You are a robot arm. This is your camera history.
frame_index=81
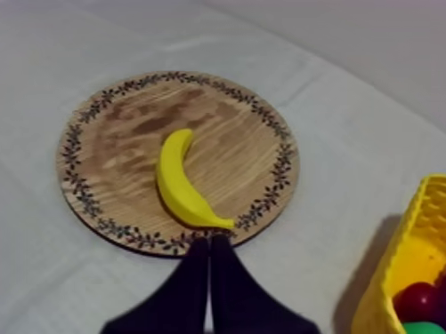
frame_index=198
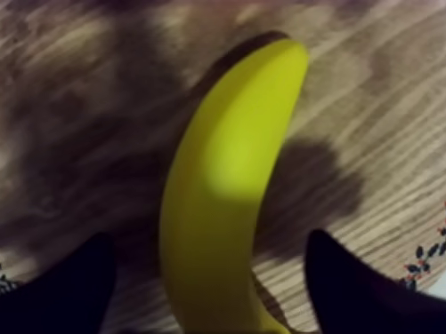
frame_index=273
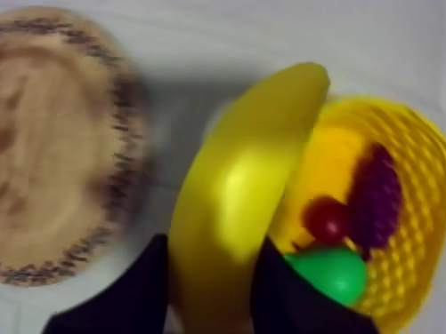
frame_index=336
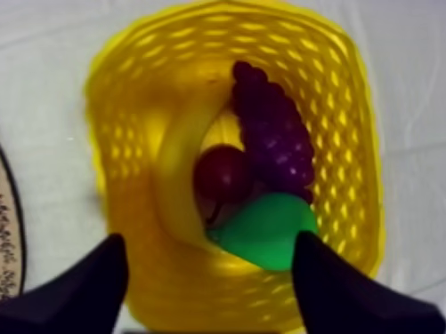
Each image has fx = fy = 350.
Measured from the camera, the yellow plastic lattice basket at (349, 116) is two hundred thirty-two millimetres away.
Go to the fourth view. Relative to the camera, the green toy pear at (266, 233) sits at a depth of two hundred forty-nine millimetres.
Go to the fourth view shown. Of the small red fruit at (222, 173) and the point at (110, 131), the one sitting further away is the small red fruit at (222, 173).
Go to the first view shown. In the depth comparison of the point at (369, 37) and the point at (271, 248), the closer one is the point at (271, 248).
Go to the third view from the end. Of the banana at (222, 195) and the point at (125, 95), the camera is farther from the point at (125, 95).
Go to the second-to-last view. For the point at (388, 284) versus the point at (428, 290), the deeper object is the point at (388, 284).
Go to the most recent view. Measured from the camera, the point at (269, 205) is two hundred fifty-eight millimetres away.
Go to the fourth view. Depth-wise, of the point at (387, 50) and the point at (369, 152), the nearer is the point at (369, 152).
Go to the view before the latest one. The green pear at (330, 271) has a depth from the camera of three hundred six millimetres.
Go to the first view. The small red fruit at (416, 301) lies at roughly three hundred one millimetres from the camera.
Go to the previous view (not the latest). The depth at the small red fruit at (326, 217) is three hundred twenty-one millimetres.
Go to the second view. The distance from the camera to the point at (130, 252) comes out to one hundred thirty-five millimetres.
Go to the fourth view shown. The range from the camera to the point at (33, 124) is two hundred seventy-nine millimetres.
